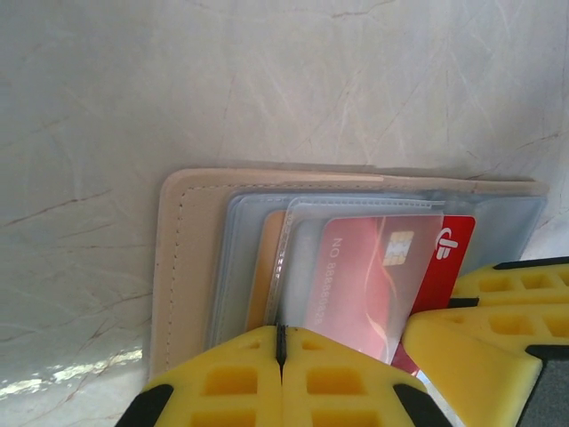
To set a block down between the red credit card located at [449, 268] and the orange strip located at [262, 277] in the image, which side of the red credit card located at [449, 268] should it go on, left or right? left
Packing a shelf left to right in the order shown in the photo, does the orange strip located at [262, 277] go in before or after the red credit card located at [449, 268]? before
